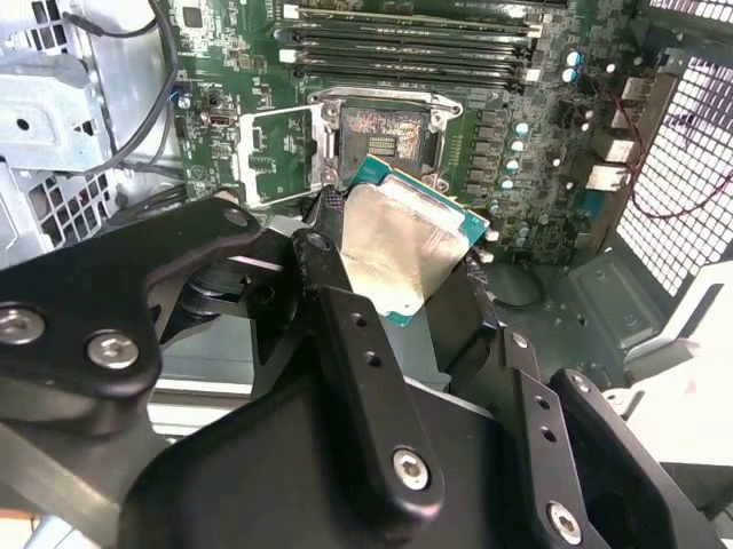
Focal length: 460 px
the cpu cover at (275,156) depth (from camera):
32.3 centimeters
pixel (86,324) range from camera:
6.2 centimeters
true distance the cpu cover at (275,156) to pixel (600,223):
23.9 centimeters
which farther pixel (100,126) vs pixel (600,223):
pixel (600,223)
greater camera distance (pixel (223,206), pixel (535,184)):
pixel (535,184)
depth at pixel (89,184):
32.1 centimeters
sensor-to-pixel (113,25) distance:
28.6 centimeters
